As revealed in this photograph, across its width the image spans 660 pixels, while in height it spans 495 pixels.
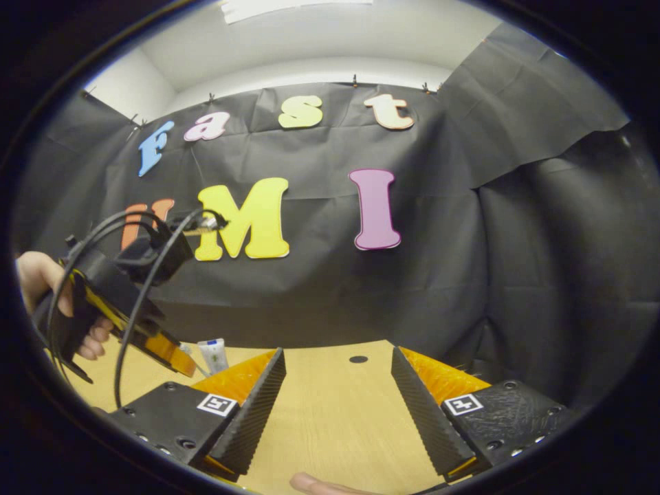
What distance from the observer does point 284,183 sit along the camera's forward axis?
30.00 inches

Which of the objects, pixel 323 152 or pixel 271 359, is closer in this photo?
pixel 271 359

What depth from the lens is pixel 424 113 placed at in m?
0.788

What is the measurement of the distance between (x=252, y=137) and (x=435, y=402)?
1038 mm

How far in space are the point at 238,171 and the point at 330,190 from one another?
1.233 feet

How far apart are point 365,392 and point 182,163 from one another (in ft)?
3.859

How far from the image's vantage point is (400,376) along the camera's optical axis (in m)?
0.116

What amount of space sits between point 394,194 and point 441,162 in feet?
0.985

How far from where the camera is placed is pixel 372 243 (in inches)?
29.12

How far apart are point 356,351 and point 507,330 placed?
0.620m

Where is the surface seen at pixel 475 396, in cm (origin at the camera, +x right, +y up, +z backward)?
(6.1, -7.2, -5.7)

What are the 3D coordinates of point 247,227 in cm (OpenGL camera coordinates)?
(-29.0, 7.8, -73.5)

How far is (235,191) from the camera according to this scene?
75.4 centimetres

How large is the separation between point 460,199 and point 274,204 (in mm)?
723

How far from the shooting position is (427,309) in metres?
0.751

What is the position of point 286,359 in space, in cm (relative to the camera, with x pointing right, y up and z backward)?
(-14.5, -40.2, -61.5)

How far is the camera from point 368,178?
0.761m

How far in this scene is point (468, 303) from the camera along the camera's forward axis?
2.431 feet

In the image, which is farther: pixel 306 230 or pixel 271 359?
pixel 306 230

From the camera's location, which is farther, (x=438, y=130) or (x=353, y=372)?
(x=438, y=130)

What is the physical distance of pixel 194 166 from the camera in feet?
2.538

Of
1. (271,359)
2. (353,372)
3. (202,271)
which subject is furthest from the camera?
(202,271)

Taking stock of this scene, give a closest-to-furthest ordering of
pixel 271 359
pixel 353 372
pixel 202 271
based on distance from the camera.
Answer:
pixel 271 359 → pixel 353 372 → pixel 202 271
